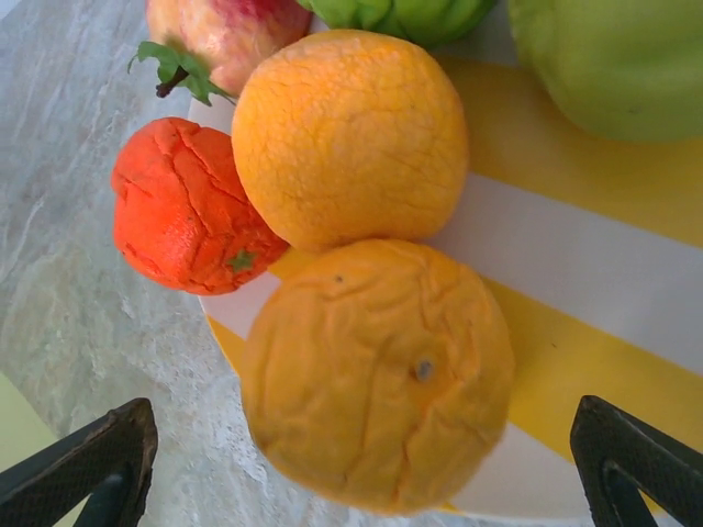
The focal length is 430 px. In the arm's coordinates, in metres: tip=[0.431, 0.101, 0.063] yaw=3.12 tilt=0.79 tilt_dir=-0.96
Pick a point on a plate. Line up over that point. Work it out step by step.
Plate: at (581, 264)
Spot straight below the gripper: (364, 421)
Gap right in the image ≈ 0.042 m
Gap up in the image ≈ 0.038 m
Image right, in the arm's axes = (cos(yaw), sin(yaw)) = (cos(3.12), sin(3.12)) = (-1.000, 0.022)
Image up, in the arm's axes = (-sin(yaw), cos(yaw)) = (-0.022, -1.000)
Move = gap right * image right + gap up * image up = 0.042 * (-1.000, 0.022) + 0.038 * (-0.022, -1.000) = (-0.043, -0.037) m
Target = tip + move = (0.431, 0.101) + (-0.043, -0.037) = (0.388, 0.064) m
Distance to move = sqrt((-0.043)^2 + (-0.037)^2) = 0.057 m
Lined up already (within 0.02 m)? 0.057 >= 0.02, so no
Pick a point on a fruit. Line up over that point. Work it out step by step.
Fruit: at (379, 379)
Spot straight below the gripper: (364, 421)
Gap right in the image ≈ 0.008 m
Gap up in the image ≈ 0.010 m
Image right, in the arm's axes = (cos(yaw), sin(yaw)) = (cos(3.12), sin(3.12)) = (-1.000, 0.022)
Image up, in the arm's axes = (-sin(yaw), cos(yaw)) = (-0.022, -1.000)
Move = gap right * image right + gap up * image up = 0.008 * (-1.000, 0.022) + 0.010 * (-0.022, -1.000) = (-0.008, -0.010) m
Target = tip + move = (0.431, 0.101) + (-0.008, -0.010) = (0.423, 0.091) m
Distance to move = sqrt((-0.008)^2 + (-0.010)^2) = 0.013 m
Lined up already (within 0.02 m)? 0.013 < 0.02, so yes
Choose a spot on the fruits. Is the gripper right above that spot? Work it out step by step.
Fruits: at (350, 132)
Spot straight below the gripper: (364, 421)
Gap right in the image ≈ 0.004 m
Gap up in the image ≈ 0.062 m
Image right, in the arm's axes = (cos(yaw), sin(yaw)) = (cos(3.12), sin(3.12)) = (-1.000, 0.022)
Image up, in the arm's axes = (-sin(yaw), cos(yaw)) = (-0.022, -1.000)
Move = gap right * image right + gap up * image up = 0.004 * (-1.000, 0.022) + 0.062 * (-0.022, -1.000) = (-0.005, -0.062) m
Target = tip + move = (0.431, 0.101) + (-0.005, -0.062) = (0.426, 0.039) m
Distance to move = sqrt((-0.005)^2 + (-0.062)^2) = 0.062 m
Lined up (within 0.02 m)? 0.062 >= 0.02, so no
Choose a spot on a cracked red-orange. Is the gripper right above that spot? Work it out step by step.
Cracked red-orange: at (187, 209)
Spot straight below the gripper: (364, 421)
Gap right in the image ≈ -0.059 m
Gap up in the image ≈ 0.057 m
Image right, in the arm's axes = (cos(yaw), sin(yaw)) = (cos(3.12), sin(3.12)) = (-1.000, 0.022)
Image up, in the arm's axes = (-sin(yaw), cos(yaw)) = (-0.022, -1.000)
Move = gap right * image right + gap up * image up = -0.059 * (-1.000, 0.022) + 0.057 * (-0.022, -1.000) = (0.058, -0.058) m
Target = tip + move = (0.431, 0.101) + (0.058, -0.058) = (0.489, 0.043) m
Distance to move = sqrt(0.058^2 + (-0.058)^2) = 0.082 m
Lined up (within 0.02 m)? 0.082 >= 0.02, so no
